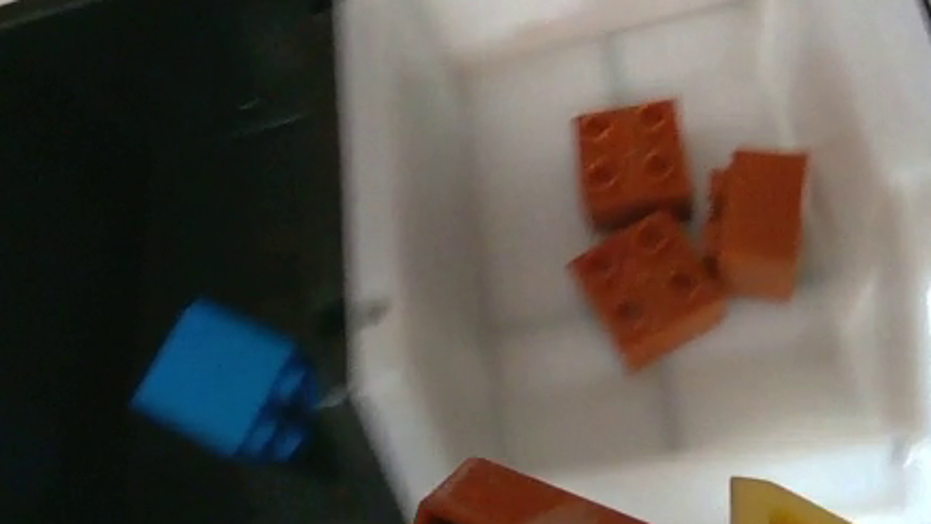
Q: Which image half, right or left, should the arm drop a lid in so it shares a side with the orange-brown brick at (631,152)?
A. right B. left
A: A
Q: Which direction, left or right, must x grow across the image so that the blue lego at (229,384) gets a larger x than the orange-brown brick at (631,152)?
A. left B. right
A: A
